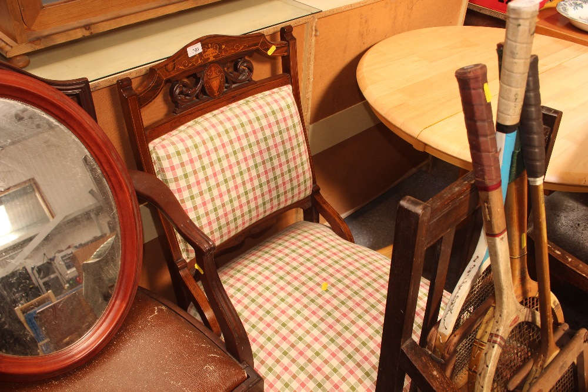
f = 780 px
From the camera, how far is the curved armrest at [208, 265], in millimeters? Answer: 1458 mm
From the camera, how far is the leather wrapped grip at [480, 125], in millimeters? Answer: 1138 mm
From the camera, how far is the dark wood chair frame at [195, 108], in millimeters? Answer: 1620 mm
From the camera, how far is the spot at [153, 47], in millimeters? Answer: 1651 mm
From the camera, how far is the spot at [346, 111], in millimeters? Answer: 2191 mm
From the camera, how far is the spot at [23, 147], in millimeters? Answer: 1354 mm
